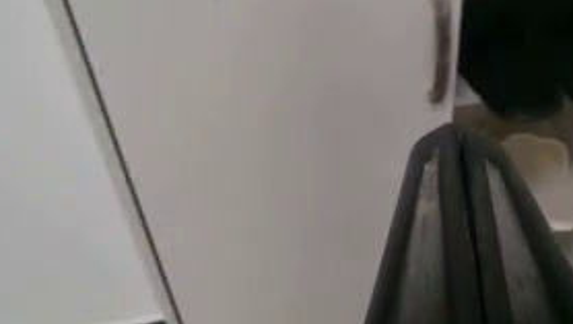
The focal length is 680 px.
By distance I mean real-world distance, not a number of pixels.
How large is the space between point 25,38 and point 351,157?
412mm

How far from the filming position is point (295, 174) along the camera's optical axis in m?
0.550

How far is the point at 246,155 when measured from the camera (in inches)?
20.77

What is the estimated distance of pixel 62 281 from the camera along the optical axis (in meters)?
1.023

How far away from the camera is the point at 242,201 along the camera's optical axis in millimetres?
557

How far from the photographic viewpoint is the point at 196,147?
0.514m

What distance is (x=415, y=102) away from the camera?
52.3cm

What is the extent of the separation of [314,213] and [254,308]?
0.128 m

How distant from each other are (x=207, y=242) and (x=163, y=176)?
0.081m

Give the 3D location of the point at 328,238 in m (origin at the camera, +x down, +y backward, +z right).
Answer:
(0.068, -0.606, 0.038)

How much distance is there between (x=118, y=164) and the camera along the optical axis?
50.7 centimetres

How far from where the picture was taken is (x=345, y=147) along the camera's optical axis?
0.541m

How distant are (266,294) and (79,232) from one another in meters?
0.413

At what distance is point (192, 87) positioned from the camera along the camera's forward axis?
0.480 m

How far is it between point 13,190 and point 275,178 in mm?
480

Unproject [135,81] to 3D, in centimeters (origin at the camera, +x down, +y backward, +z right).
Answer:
(-5.2, -46.9, -9.7)

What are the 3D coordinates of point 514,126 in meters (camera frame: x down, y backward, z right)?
(-0.046, -0.858, 0.297)
